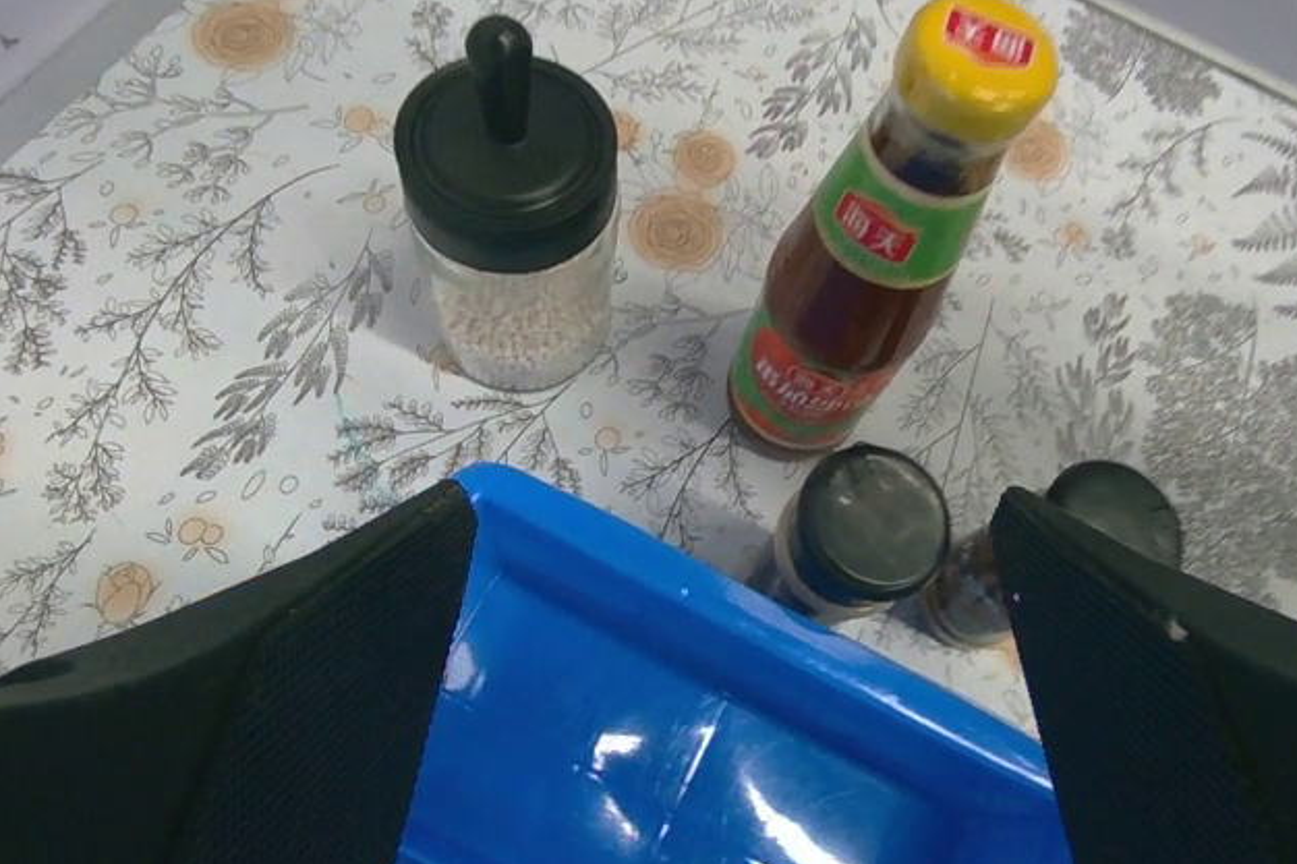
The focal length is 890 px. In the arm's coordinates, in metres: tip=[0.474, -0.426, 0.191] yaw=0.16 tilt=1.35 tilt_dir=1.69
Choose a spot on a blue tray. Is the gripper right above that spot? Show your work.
Blue tray: pixel (674, 734)
Going straight down, the gripper lands at: (650, 670)
Error right in the image ≈ 0.009 m
Error up in the image ≈ -0.020 m
Image right, in the arm's axes = (cos(yaw), sin(yaw)) = (cos(0.16), sin(0.16)) = (0.987, 0.159)
Image up, in the arm's axes = (-sin(yaw), cos(yaw)) = (-0.159, 0.987)
Move = error right × image right + error up × image up = 0.009 × (0.987, 0.159) + (-0.020) × (-0.159, 0.987) = (0.012, -0.018) m
Goal = tip + move = (0.474, -0.426) + (0.012, -0.018) = (0.486, -0.444) m
Distance to move = √(0.012² + (-0.018)²) = 0.022 m
Lined up (within 0.02 m)? 0.022 ≥ 0.02, so no
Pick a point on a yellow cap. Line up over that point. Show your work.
Yellow cap: pixel (978, 61)
Going straight down, the gripper lands at: (650, 670)
Error right in the image ≈ 0.046 m
Error up in the image ≈ 0.089 m
Image right, in the arm's axes = (cos(yaw), sin(yaw)) = (cos(0.16), sin(0.16)) = (0.987, 0.159)
Image up, in the arm's axes = (-sin(yaw), cos(yaw)) = (-0.159, 0.987)
Move = error right × image right + error up × image up = 0.046 × (0.987, 0.159) + 0.089 × (-0.159, 0.987) = (0.031, 0.095) m
Goal = tip + move = (0.474, -0.426) + (0.031, 0.095) = (0.505, -0.331) m
Distance to move = √(0.031² + 0.095²) = 0.100 m
Lined up before moving (within 0.02 m)? 0.100 ≥ 0.02, so no
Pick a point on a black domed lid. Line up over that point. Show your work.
Black domed lid: pixel (502, 123)
Going straight down, the gripper lands at: (650, 670)
Error right in the image ≈ -0.055 m
Error up in the image ≈ 0.118 m
Image right, in the arm's axes = (cos(yaw), sin(yaw)) = (cos(0.16), sin(0.16)) = (0.987, 0.159)
Image up, in the arm's axes = (-sin(yaw), cos(yaw)) = (-0.159, 0.987)
Move = error right × image right + error up × image up = -0.055 × (0.987, 0.159) + 0.118 × (-0.159, 0.987) = (-0.073, 0.108) m
Goal = tip + move = (0.474, -0.426) + (-0.073, 0.108) = (0.401, -0.318) m
Distance to move = √((-0.073)² + 0.108²) = 0.130 m
Lined up before moving (within 0.02 m)? 0.130 ≥ 0.02, so no
